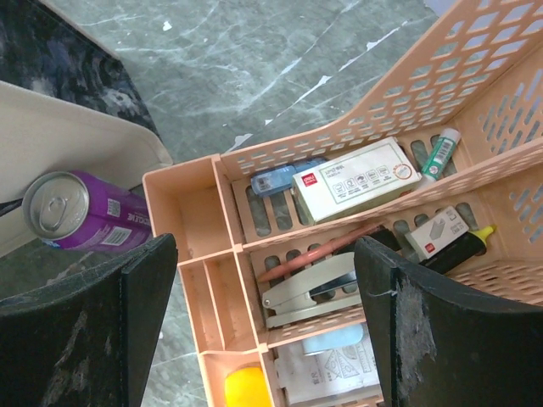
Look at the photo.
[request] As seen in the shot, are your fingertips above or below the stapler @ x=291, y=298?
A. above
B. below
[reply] A
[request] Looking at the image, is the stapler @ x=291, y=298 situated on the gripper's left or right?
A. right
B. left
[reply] A
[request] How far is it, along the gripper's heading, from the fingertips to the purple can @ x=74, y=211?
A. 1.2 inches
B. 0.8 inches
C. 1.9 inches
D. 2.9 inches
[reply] D
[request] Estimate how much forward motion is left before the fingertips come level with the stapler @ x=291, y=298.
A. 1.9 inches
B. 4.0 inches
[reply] A
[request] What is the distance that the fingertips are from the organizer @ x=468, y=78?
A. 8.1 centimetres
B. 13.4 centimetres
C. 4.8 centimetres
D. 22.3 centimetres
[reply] D
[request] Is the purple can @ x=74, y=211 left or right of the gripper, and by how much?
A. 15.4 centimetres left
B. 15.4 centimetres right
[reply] A
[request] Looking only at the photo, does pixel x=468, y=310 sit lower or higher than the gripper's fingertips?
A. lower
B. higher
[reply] A
